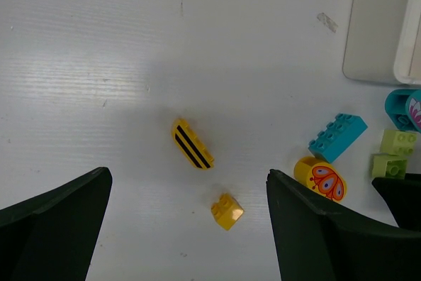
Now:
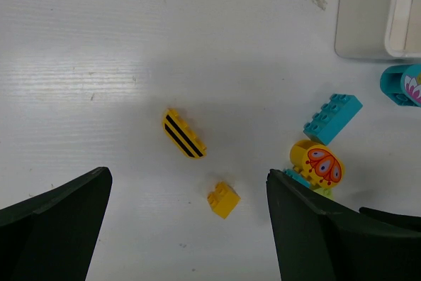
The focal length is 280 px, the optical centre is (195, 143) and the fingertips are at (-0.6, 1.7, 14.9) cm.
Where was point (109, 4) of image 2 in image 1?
[128, 14]
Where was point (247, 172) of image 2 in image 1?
[251, 185]
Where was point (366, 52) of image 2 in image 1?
[373, 76]
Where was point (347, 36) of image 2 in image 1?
[356, 59]
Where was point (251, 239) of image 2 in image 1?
[253, 252]
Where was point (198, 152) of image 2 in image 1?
[205, 164]
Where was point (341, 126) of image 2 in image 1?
[346, 146]
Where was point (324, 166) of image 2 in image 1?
[328, 183]
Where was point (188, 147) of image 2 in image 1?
[197, 158]
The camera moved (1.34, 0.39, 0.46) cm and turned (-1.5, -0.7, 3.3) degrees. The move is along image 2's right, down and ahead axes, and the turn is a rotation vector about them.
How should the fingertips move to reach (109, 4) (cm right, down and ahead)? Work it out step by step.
In image 1: (128, 14)
Lens distortion: small
Without the rotation = (128, 14) rotated by (1.5, 0.7, -3.3) degrees = (123, 9)
Shift in x = 123 − 109 = 14 px
Pixels from centre = 123 − 195 = -72 px
Depth = (focal length × move right − pixels from centre × move ahead) ÷ shift = (280 × 1.34 − (-72) × 0.46) ÷ 14 = (375.2 − (-33.12)) ÷ 14 = 408.32 ÷ 14 = 29.2 cm
Right of the camera ≈ -9.1 cm
Down from the camera ≈ -14.7 cm
Offset = (right, down, depth) − fingertips = (-9.1, -14.7, 29.2) − (-0.6, 1.7, 14.9) = (-8.5, -16.4, 14.3) cm
Would closing now pinch that exact spot? no
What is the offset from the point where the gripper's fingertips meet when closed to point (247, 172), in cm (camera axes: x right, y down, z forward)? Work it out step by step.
In image 1: (251, 185)
Lens distortion: small
Without the rotation = (251, 185) rotated by (1.5, 0.7, -3.3) degrees = (256, 174)
Shift in x = 256 − 247 = 9 px, too small to triangulate
Estimated depth ≈ 34.9 cm
Right of the camera = (x − centre x) × depth ÷ focal length = (247 − 195) × 34.9 ÷ 280 = 6.5 cm
Down from the camera = (y − centre y) × depth ÷ focal length = (172 − 143) × 34.9 ÷ 280 = 3.6 cm
Offset = (right, down, depth) − fingertips = (6.5, 3.6, 34.9) − (-0.6, 1.7, 14.9) = (7.1, 1.9, 20.0) cm
Would closing now pinch that exact spot? no
